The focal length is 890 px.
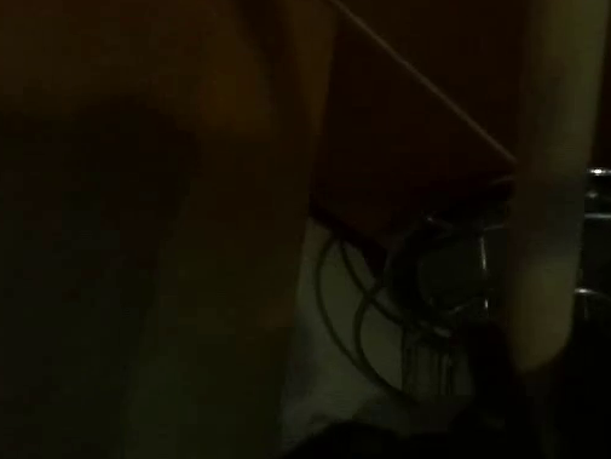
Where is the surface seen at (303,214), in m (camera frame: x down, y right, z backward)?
(-0.004, 0.000, -0.248)

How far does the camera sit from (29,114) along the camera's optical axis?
193 mm

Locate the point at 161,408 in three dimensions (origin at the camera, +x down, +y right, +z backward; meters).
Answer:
(0.039, -0.031, -0.193)

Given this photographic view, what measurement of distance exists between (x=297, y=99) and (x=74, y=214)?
9.1cm

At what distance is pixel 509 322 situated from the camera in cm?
15.0

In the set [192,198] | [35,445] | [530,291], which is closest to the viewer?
[530,291]

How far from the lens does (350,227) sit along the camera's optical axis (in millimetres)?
385

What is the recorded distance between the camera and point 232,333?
0.214 metres

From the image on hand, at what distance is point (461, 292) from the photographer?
0.384m

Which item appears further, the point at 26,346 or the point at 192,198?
the point at 192,198

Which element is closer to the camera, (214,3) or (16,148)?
(16,148)

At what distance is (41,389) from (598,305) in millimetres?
258

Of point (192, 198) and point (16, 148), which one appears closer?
point (16, 148)

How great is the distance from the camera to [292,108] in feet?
0.846

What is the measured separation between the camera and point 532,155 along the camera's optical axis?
0.134 m

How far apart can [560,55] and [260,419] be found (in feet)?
0.400

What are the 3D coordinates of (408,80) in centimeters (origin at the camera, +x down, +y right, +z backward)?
(-5.2, 3.7, -31.3)

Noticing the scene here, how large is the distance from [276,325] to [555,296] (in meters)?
0.096

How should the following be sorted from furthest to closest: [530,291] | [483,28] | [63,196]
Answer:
[483,28], [63,196], [530,291]

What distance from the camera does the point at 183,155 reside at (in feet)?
0.723

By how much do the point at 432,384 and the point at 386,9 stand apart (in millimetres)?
211

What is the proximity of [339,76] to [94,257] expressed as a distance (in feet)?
0.482

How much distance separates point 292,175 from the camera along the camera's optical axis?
24.9cm
